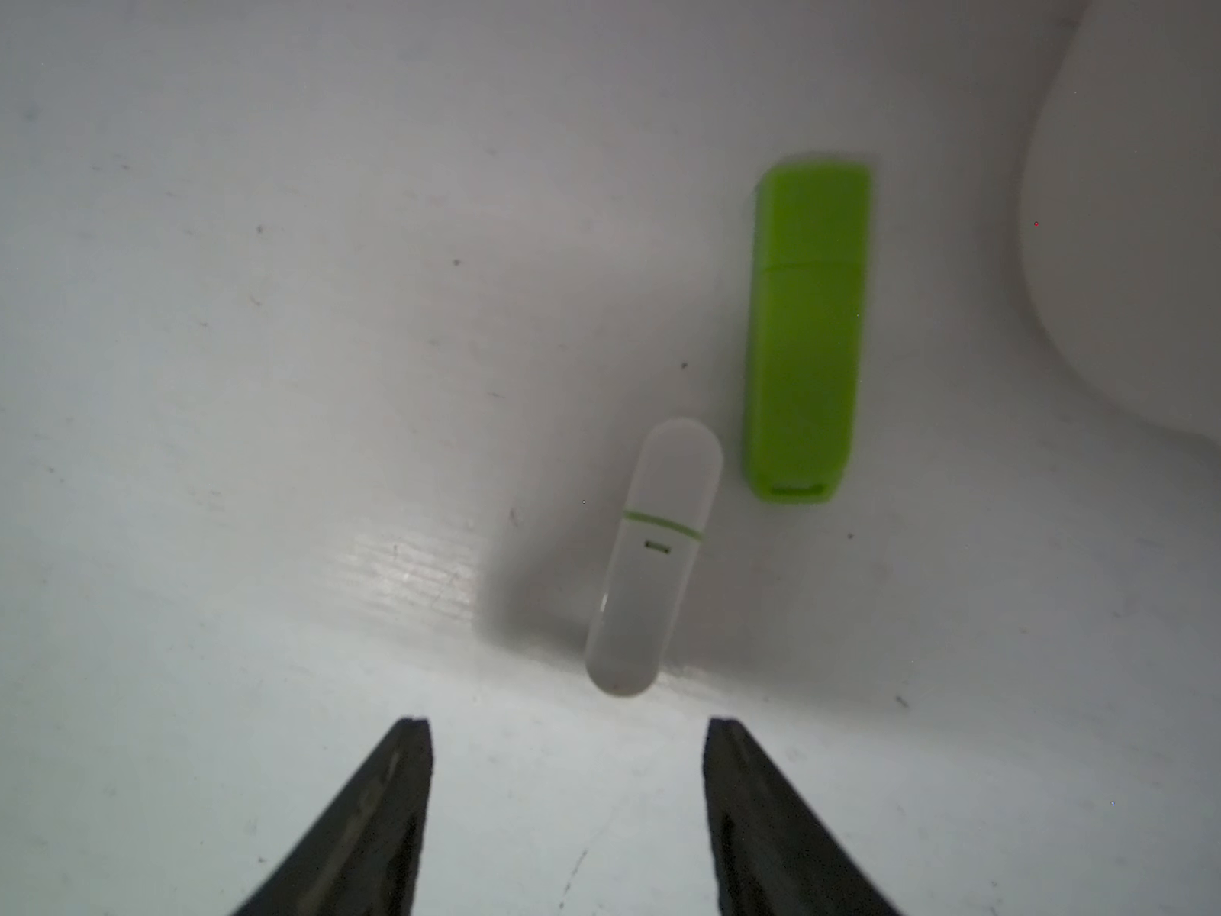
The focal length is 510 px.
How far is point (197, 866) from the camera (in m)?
0.13
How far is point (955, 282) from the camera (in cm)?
9.5
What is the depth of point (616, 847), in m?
0.12
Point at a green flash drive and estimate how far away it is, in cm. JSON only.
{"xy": [810, 195], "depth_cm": 8.9}
